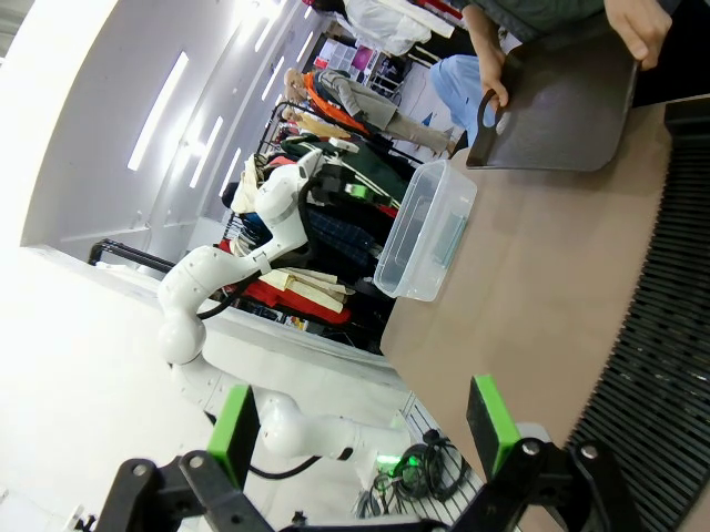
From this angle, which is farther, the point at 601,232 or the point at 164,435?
the point at 164,435

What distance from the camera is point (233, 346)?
1.036 m

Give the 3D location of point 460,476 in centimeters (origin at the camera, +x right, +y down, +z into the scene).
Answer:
(17.8, 31.5, 57.8)

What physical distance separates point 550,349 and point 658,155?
0.280 m

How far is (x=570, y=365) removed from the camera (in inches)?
16.75

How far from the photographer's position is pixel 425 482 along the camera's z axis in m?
0.609

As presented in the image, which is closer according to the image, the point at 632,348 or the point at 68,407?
the point at 632,348

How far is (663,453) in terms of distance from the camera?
252 mm

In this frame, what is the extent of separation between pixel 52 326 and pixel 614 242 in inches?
52.90

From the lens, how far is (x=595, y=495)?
0.080 metres

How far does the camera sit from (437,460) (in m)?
0.653

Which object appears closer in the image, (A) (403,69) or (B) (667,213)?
(B) (667,213)

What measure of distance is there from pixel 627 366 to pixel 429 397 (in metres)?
0.454

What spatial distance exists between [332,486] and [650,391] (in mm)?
910

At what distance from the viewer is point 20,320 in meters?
0.961

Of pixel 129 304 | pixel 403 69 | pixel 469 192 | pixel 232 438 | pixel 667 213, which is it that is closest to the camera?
pixel 232 438

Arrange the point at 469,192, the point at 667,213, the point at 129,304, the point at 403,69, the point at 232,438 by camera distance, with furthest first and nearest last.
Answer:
the point at 403,69 → the point at 129,304 → the point at 469,192 → the point at 667,213 → the point at 232,438

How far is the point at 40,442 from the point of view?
0.926 m

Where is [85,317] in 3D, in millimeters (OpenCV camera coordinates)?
(-762, 113, 1000)

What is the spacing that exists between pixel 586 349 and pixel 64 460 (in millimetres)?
1353

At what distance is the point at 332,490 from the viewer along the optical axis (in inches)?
39.63

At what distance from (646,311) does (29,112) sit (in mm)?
2030

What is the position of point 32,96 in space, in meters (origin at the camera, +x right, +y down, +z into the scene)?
(-1.358, -0.781, 1.220)
